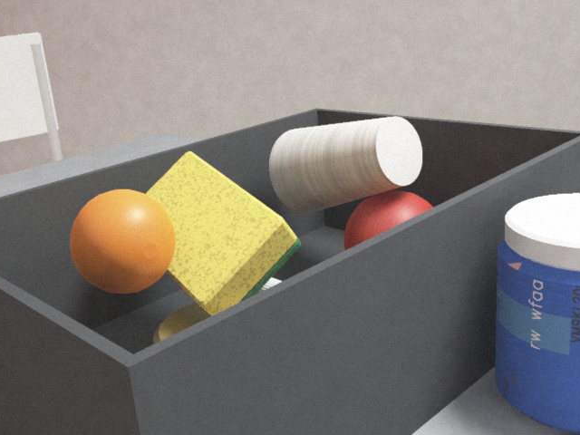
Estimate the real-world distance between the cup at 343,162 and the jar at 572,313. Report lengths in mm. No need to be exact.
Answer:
208
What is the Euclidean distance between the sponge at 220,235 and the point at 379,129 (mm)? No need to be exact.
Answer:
140
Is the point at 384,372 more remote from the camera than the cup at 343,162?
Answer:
no
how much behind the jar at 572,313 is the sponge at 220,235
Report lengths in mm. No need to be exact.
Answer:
89
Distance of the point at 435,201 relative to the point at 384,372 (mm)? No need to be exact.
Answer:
266
